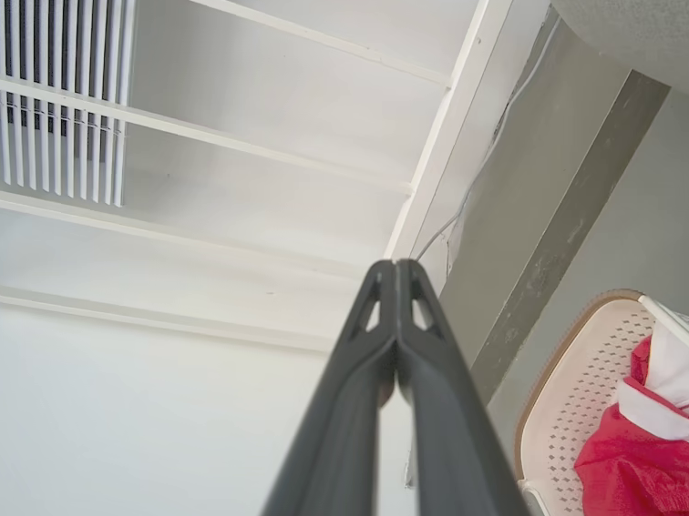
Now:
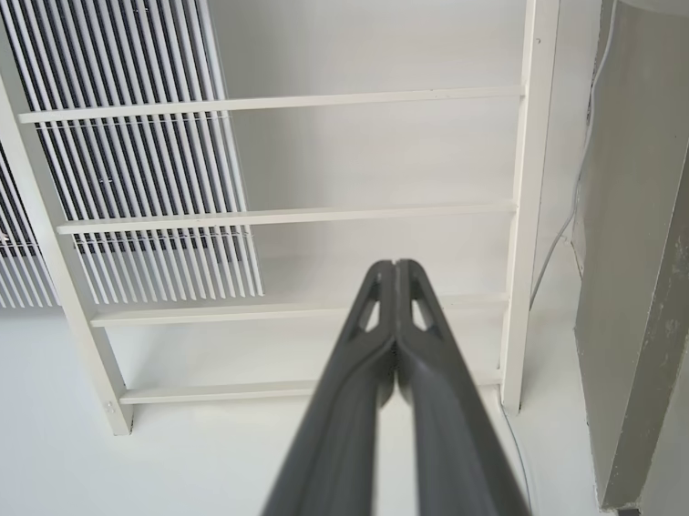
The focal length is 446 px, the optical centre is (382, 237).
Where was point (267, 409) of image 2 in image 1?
[95, 330]
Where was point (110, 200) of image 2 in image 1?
out of view
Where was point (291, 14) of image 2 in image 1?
out of view
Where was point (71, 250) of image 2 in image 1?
out of view
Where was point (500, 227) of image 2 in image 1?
[391, 207]
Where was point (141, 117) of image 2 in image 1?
out of view
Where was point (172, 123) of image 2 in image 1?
out of view
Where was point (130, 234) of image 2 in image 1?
out of view
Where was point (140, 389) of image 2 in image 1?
out of view
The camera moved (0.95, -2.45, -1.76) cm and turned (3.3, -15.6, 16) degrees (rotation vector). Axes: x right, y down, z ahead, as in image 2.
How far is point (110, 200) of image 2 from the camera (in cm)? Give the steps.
In image 1: out of view, so can't triangulate
Estimated depth ≈ 77.8 cm
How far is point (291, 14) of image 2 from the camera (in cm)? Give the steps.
In image 1: out of view, so can't triangulate
Estimated depth ≈ 77.7 cm
